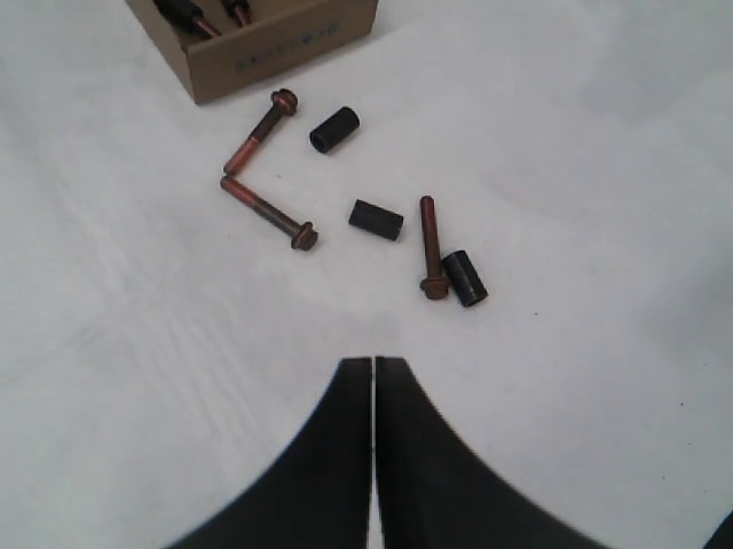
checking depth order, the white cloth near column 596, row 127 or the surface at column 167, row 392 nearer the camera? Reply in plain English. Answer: The surface at column 167, row 392 is in front.
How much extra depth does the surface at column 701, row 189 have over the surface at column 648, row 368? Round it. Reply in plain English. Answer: Around 7 centimeters deeper.
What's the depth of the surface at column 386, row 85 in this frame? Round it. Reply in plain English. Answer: It's 44 centimeters away.
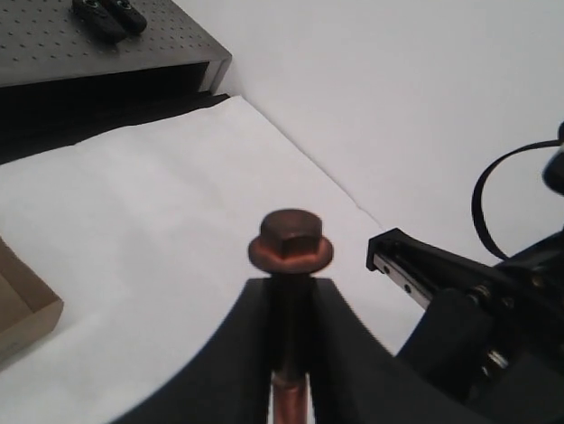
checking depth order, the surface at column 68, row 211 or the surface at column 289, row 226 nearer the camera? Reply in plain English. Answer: The surface at column 289, row 226 is in front.
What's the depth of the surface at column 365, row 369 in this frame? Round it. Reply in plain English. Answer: It's 8 centimeters away.
